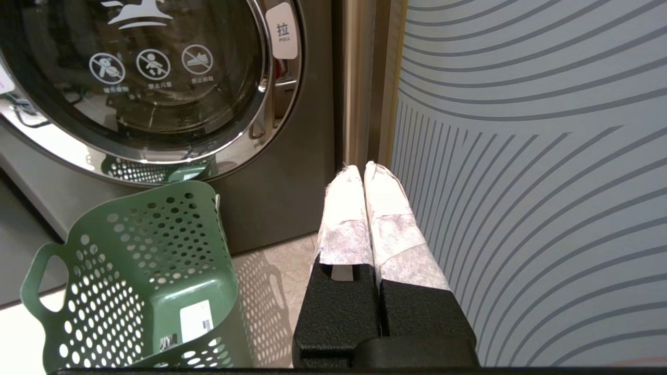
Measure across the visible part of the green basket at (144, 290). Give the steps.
Actual size ≈ 42.6 cm
Edge pixels: (34, 316), (233, 270)
Size in pixels = √((233 - 34)² + (316 - 270)²) = 204 px
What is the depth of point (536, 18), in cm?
19.0
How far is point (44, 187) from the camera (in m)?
0.673
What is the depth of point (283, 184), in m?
0.848
